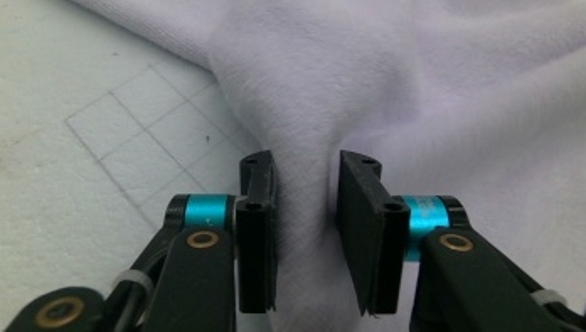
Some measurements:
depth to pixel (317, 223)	10 centimetres
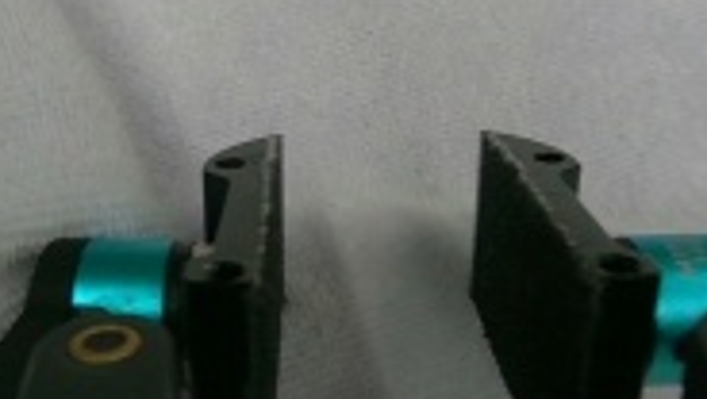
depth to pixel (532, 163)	9 centimetres
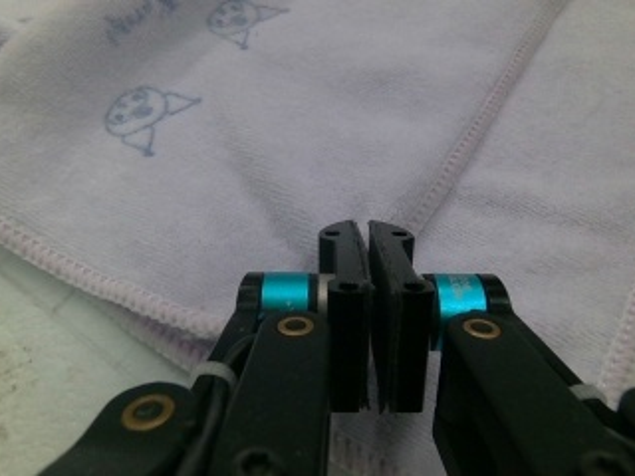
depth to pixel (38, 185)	11 centimetres
